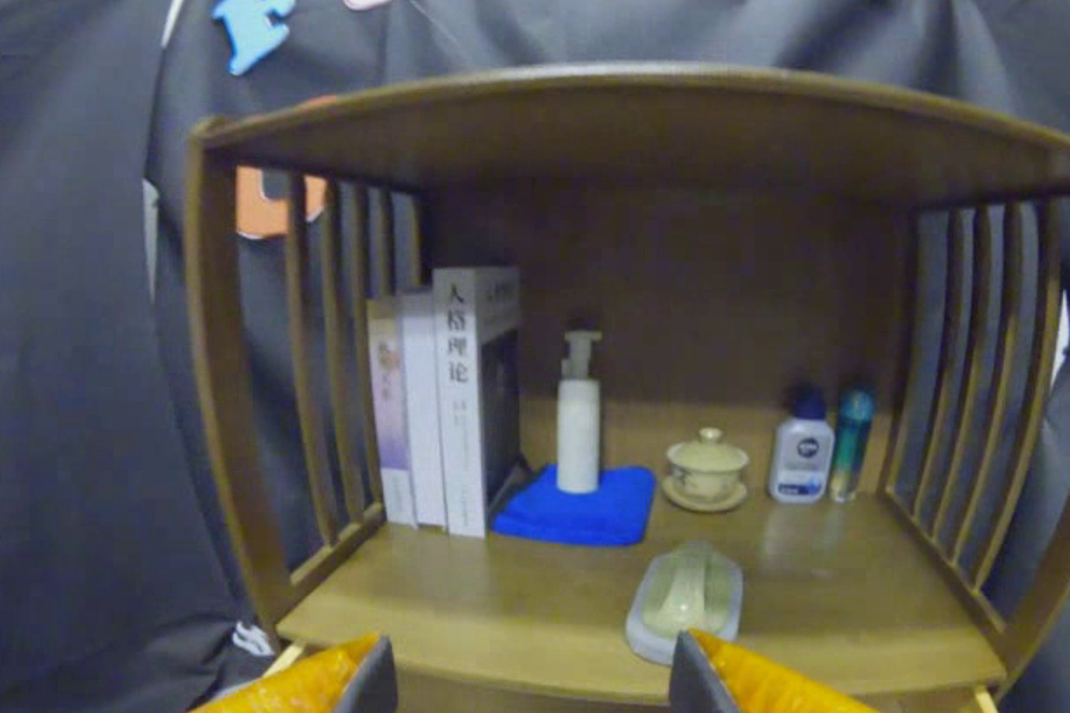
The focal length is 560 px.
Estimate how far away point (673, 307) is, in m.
0.564
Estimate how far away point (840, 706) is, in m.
0.093
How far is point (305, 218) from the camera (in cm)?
37.8
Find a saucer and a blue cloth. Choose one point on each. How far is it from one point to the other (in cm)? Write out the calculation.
Saucer: at (729, 499), depth ~ 54.7 cm
Blue cloth: at (558, 516), depth ~ 51.3 cm
Gap across the image ~ 17.5 cm
Depth gap = 54.7 - 51.3 = 3.4 cm
Total distance = sqrt(gap across the image**2 + depth gap**2) = sqrt(17.5**2 + 3.4**2) = 17.8 cm
